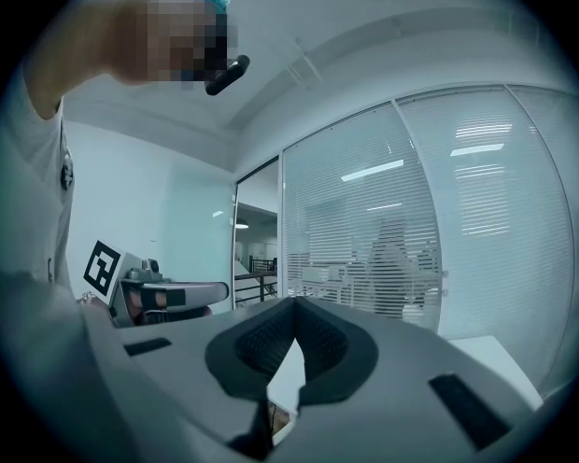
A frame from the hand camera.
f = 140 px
(1) is the camera less than 2m away from the surface at (310, 257)
[A] Yes [B] No
Solution: [A]
(2) Estimate the camera's range to the surface at (404, 163).
[A] 0.7m [B] 0.4m
Solution: [A]
(3) how far away is the surface at (261, 118) from the camera in this shot
[A] 0.9m [B] 1.8m [C] 3.4m
Solution: [B]
(4) What's the range from the camera to the surface at (222, 149)?
[A] 1.9m [B] 0.9m [C] 4.2m
Solution: [A]
(5) How far away from the viewer does the surface at (205, 163) sit?
[A] 3.4m [B] 0.8m [C] 1.7m
Solution: [C]
